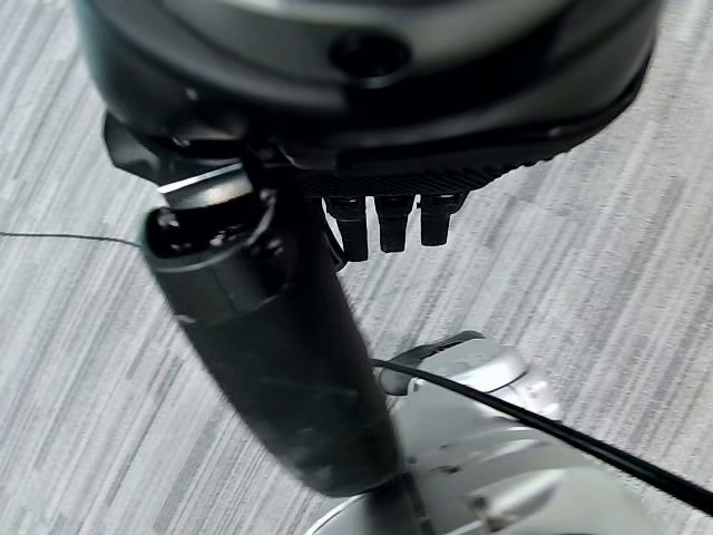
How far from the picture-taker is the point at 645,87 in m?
0.56

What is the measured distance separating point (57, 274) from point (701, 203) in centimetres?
124.5

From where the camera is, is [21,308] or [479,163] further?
[21,308]

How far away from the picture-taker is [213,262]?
6.2 centimetres

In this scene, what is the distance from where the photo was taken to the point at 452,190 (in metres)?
0.07

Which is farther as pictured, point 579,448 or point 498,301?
point 498,301

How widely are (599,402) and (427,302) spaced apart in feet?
1.05

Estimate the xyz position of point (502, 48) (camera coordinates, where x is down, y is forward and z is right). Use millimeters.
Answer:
(-30, 45, 20)

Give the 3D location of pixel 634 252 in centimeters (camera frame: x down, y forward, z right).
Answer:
(-4.0, 55.2, 45.8)

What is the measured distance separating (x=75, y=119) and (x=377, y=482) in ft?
3.26

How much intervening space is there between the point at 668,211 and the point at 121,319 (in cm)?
103.8

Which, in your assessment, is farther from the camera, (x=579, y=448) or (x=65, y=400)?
(x=65, y=400)

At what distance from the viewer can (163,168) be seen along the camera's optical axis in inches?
2.52

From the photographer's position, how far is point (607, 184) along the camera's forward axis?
563 mm

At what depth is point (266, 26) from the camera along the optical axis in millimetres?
45

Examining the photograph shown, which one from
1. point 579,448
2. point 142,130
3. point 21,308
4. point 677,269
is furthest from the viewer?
point 21,308

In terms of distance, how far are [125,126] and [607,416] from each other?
71.3 cm

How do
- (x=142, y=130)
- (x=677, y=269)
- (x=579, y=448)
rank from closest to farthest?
1. (x=142, y=130)
2. (x=579, y=448)
3. (x=677, y=269)

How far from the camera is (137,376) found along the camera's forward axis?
2.291 ft

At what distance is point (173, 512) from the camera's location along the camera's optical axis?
0.67 m

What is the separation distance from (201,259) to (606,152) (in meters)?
0.71

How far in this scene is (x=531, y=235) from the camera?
1.888 feet

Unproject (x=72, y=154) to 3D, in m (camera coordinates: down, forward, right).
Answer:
(-0.274, 0.750, -0.631)
